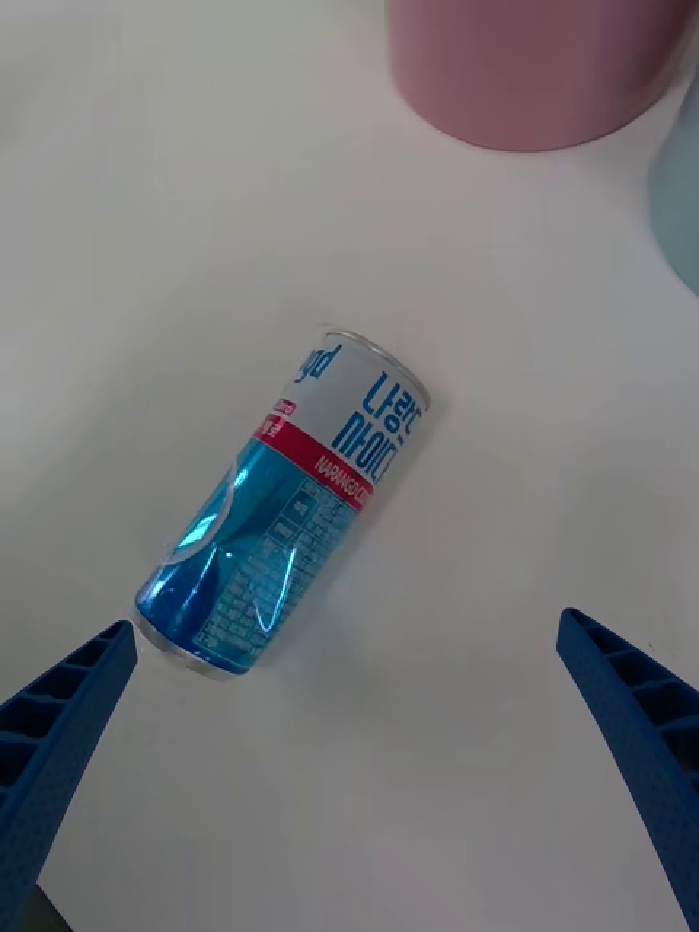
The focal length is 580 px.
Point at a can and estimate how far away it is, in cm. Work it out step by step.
Pixel: (284, 498)
Edge pixels: (179, 655), (392, 356)
Apparent span = √((392 - 179)² + (655 - 356)²) = 367 px
Real span ≈ 12.9 cm
Distance from the camera = focal length · real span / apparent span = 580 · 12.9 / 367 = 20.4 cm
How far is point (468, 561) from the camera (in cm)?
23.7
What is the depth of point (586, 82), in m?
0.246
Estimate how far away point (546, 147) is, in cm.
27.7
